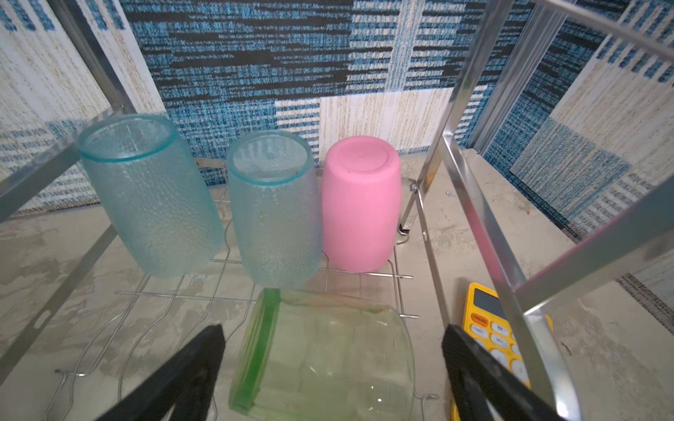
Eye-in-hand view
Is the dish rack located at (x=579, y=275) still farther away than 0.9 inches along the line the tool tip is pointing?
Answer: No
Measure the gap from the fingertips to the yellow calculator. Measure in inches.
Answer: 9.2
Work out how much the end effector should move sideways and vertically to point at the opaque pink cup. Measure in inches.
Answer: right 0.9 / up 0.6
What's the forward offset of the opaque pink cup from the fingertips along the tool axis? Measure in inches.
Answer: 3.7
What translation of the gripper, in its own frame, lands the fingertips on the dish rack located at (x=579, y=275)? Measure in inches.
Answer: right 4.0 / up 0.8 / forward 0.5
